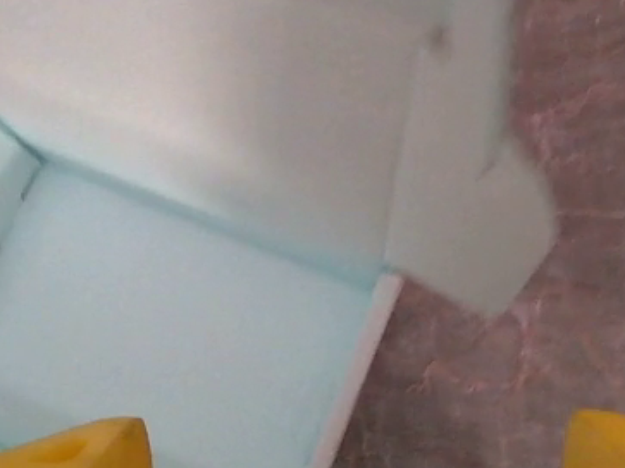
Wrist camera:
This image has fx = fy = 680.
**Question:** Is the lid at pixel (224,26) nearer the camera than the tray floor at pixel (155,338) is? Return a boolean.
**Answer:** True

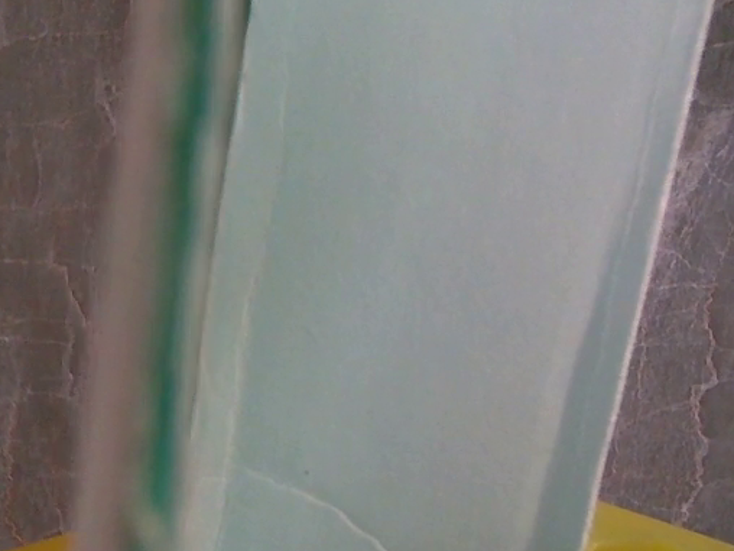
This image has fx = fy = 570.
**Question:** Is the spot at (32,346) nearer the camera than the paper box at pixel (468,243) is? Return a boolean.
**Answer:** False

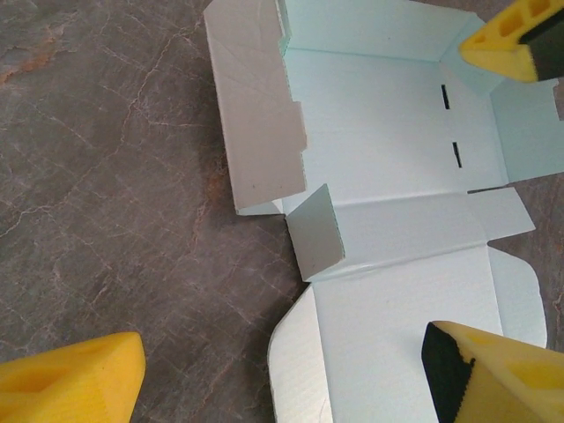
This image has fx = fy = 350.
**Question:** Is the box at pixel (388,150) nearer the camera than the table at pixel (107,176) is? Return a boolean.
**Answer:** False

